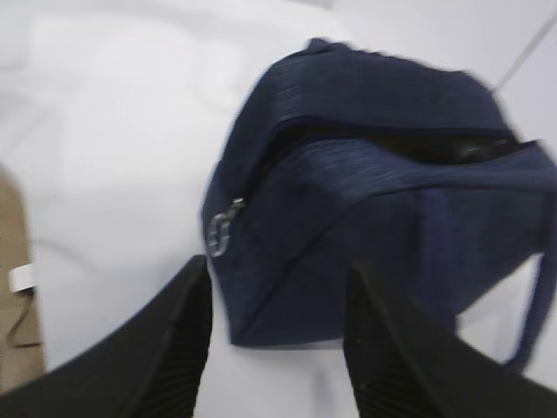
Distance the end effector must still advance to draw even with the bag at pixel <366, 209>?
Close to 3.6 in.
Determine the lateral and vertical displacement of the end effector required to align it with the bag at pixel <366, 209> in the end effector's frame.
Shift 1.9 in to the right and 0.9 in down.
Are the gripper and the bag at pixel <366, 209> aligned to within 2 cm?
no
